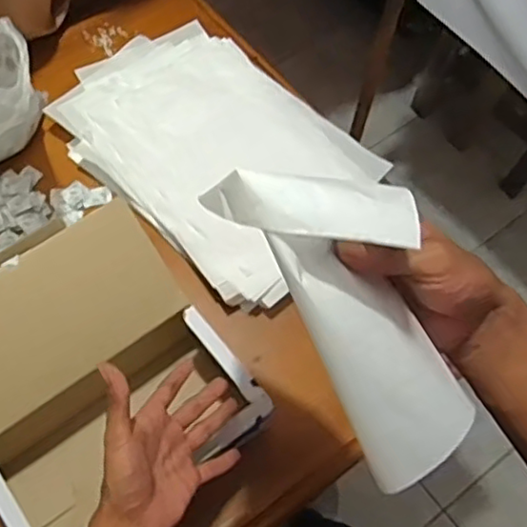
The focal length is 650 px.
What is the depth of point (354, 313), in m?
0.315
